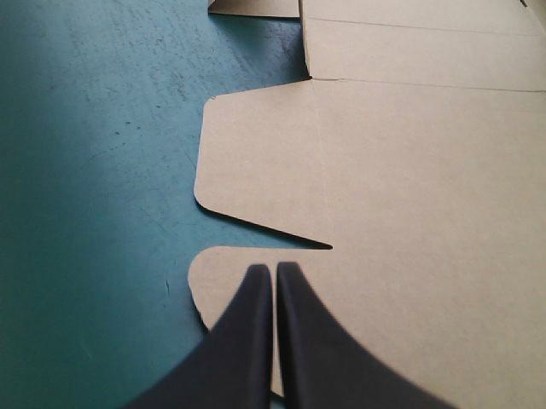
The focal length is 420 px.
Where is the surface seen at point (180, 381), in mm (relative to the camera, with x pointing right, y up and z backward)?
(-14, -31, -66)

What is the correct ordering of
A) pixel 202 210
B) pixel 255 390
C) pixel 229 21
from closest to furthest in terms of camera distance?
pixel 255 390, pixel 202 210, pixel 229 21

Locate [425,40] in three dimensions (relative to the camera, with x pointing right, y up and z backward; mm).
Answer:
(169, 156, -463)

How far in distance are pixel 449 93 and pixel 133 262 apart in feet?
1.067

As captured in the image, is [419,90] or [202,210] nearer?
[202,210]

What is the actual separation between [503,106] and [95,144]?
367 millimetres

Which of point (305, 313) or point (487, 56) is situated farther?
point (487, 56)

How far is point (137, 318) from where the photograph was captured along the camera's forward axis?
0.826 ft

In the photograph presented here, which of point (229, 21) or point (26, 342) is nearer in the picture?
point (26, 342)

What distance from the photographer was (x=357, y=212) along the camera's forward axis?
0.313 metres

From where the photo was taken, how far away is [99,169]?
12.43 inches

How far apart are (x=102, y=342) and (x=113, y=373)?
19 millimetres

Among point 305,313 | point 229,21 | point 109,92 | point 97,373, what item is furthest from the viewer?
point 229,21

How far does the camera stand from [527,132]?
384 millimetres

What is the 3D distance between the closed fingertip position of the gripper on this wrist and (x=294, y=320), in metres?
0.035

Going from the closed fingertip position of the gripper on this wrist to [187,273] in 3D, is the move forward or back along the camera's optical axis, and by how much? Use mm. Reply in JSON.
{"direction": "forward", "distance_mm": 152}

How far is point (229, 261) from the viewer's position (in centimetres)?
28.0

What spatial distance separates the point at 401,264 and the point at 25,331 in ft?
0.771

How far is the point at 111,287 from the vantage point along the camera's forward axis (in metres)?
0.262

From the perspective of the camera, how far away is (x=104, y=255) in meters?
0.274

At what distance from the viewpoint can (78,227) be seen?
28.5 centimetres

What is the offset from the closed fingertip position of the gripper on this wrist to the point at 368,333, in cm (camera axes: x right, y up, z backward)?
(5.8, -6.0, -13.8)

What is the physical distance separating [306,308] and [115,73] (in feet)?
1.156

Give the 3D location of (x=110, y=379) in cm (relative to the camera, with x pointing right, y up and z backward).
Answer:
(-8.6, -10.6, -23.1)

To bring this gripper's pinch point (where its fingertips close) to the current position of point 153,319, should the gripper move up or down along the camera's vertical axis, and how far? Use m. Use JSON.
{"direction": "down", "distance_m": 0.049}

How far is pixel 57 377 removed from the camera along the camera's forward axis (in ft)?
0.751

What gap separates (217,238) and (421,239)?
146mm
